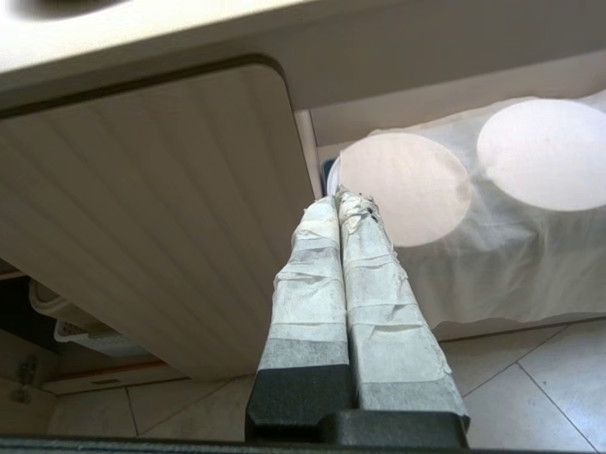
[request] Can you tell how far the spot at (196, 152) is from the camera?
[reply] 0.376 m
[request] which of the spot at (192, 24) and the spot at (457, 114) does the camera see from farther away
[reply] the spot at (457, 114)
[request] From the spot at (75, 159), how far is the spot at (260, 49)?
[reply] 0.201 m
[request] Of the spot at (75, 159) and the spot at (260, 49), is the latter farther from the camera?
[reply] no
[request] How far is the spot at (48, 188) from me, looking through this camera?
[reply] 0.397 m
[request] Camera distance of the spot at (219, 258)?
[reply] 0.532 m
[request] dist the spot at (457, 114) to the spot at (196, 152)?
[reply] 0.586 m
